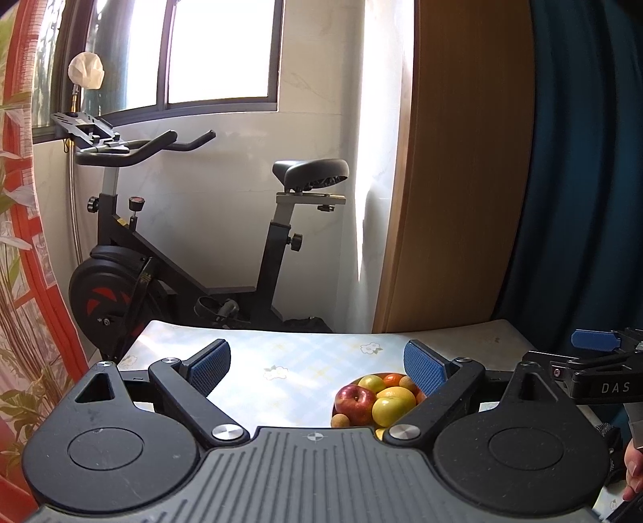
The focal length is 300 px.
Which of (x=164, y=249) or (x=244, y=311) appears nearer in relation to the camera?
(x=244, y=311)

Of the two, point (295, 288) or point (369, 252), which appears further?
point (295, 288)

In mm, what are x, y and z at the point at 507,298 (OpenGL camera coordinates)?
(511, -70, -687)

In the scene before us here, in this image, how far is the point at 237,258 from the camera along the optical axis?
1218 mm

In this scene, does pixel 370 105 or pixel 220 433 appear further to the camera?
pixel 370 105

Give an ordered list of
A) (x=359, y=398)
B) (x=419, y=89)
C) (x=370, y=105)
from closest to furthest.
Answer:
(x=359, y=398)
(x=419, y=89)
(x=370, y=105)

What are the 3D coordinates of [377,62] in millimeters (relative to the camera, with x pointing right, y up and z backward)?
(165, 569, -660)

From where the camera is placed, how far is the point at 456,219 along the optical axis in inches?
22.79

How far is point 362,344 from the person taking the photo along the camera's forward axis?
62.1 cm

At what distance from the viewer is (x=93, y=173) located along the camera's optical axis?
0.965 metres

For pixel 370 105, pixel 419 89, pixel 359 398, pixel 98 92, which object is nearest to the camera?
pixel 359 398

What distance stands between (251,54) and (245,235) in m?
0.784

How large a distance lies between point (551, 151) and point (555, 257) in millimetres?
252

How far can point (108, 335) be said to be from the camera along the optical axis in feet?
3.100

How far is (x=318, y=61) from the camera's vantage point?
91.9cm

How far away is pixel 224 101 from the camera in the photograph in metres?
1.073

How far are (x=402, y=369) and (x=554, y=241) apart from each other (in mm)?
484

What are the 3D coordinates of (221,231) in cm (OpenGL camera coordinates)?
(-38.3, 16.5, -116.4)

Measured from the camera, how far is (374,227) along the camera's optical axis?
77.7 centimetres

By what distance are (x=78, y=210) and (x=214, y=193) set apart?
0.655 metres

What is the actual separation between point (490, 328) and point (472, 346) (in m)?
0.112

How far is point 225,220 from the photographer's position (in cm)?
114.8

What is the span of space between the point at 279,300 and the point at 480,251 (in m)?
0.910
